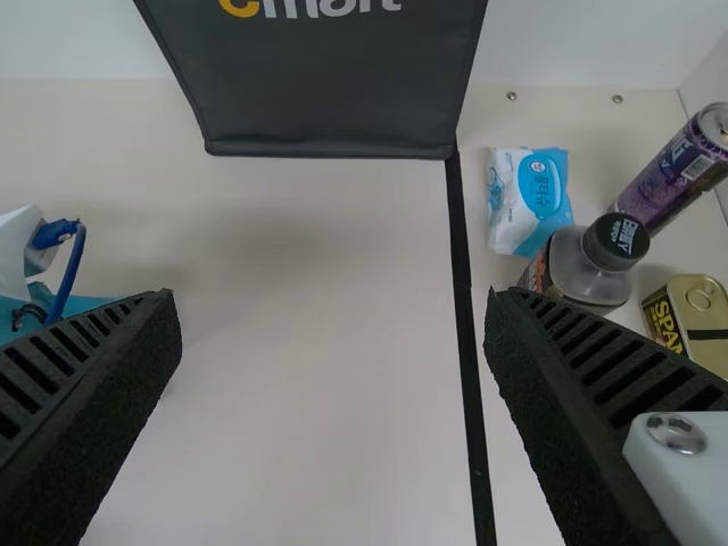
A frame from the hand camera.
<question>Seen from the camera, which is farther off, the tin located at x=692, y=307 or the dark bottle located at x=581, y=267?</question>
<answer>My answer is the tin.</answer>
<question>For the black strip located at x=464, y=296 and point x=157, y=375, how much farther from the camera is the first?</question>
<answer>Estimated 37.1 centimetres.</answer>
<question>How much distance separates the camera from the purple can located at x=677, y=172?</question>
<answer>That's 40.7 centimetres.</answer>
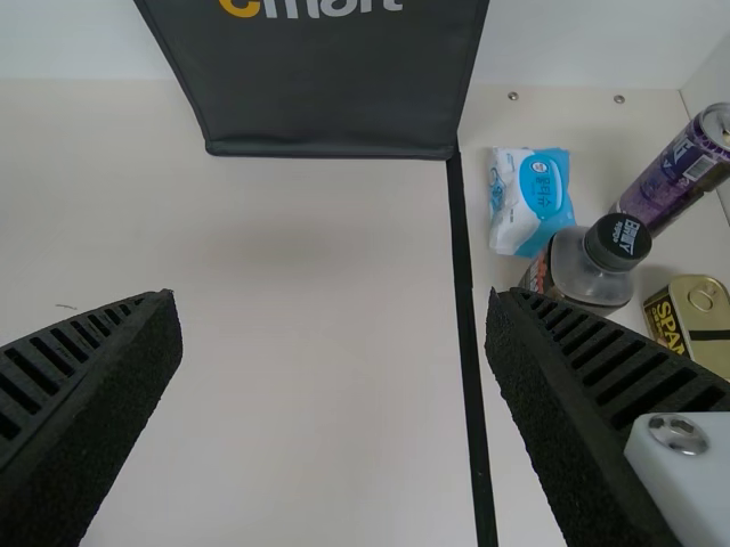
<question>Seen from the camera, which is farther off, the yellow tin located at x=692, y=319 or the dark-capped bottle located at x=589, y=268?</question>
<answer>My answer is the yellow tin.</answer>
<question>How much distance separates the camera from the purple can located at x=675, y=172?</question>
<answer>That's 41.1 centimetres.</answer>
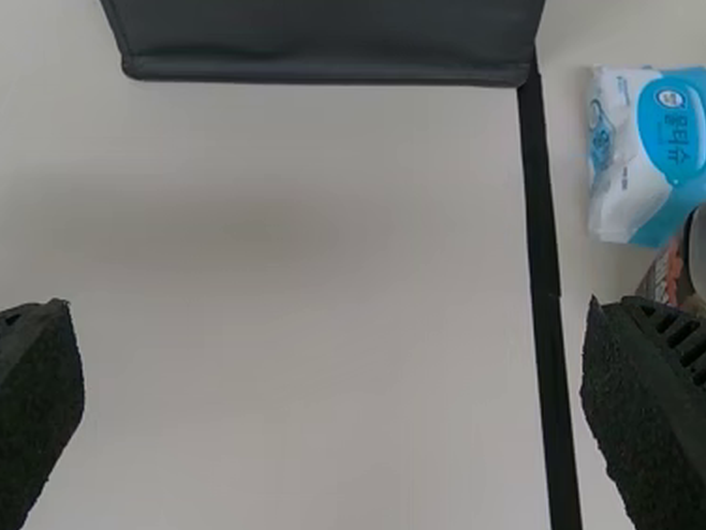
<question>Seen from the camera, which is farther off, the wipes pack located at x=656, y=152 or point x=654, y=64?</question>
<answer>My answer is point x=654, y=64.</answer>
<question>How much distance separates the camera from the black strip located at x=553, y=349?</question>
<answer>That's 45.4 centimetres.</answer>
